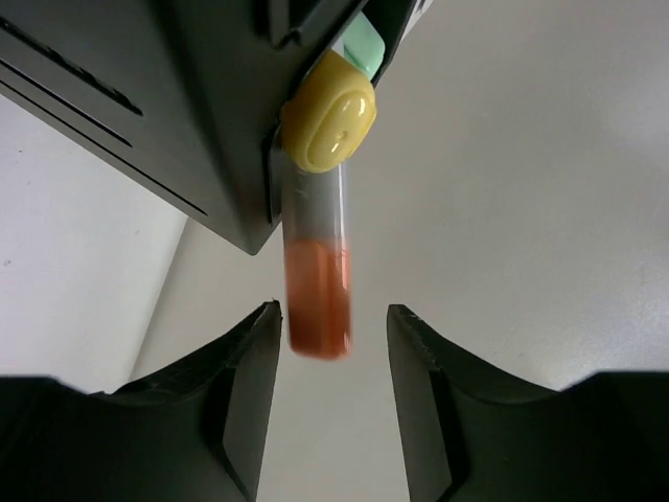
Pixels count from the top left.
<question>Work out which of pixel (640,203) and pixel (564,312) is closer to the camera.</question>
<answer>Pixel (640,203).</answer>
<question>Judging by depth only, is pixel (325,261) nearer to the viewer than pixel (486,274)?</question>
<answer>Yes.</answer>
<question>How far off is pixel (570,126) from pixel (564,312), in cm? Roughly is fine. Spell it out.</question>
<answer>Seventeen centimetres.</answer>
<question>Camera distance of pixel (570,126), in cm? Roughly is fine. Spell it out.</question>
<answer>Thirty-two centimetres.</answer>
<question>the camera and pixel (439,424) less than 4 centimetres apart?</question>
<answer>No.</answer>
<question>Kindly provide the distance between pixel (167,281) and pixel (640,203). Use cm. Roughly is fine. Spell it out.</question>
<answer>Fifty centimetres.</answer>
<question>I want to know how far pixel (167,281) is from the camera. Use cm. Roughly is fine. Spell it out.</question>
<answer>Fifty-two centimetres.</answer>
